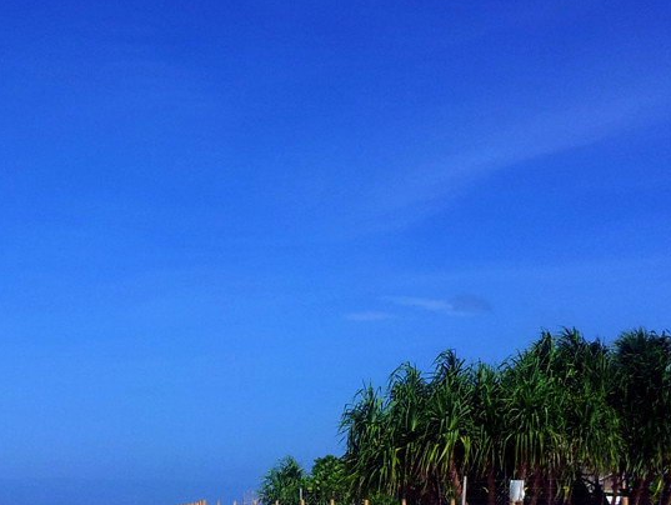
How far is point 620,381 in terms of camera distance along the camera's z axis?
35.8 metres

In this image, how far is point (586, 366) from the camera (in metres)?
36.9

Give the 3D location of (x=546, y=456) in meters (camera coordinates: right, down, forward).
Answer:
(6.66, 6.58, 32.43)

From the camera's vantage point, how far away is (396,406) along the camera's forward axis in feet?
119

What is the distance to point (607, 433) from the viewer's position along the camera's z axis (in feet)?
108

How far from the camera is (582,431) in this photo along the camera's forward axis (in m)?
32.8

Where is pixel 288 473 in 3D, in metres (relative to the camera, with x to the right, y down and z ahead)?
(-2.66, 12.31, 54.90)

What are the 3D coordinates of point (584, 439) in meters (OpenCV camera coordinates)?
(7.87, 6.04, 32.69)

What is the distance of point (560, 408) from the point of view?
109 ft

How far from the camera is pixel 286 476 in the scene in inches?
2149

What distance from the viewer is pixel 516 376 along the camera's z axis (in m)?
35.0

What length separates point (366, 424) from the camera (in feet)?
123

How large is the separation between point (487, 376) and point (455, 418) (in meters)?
2.69
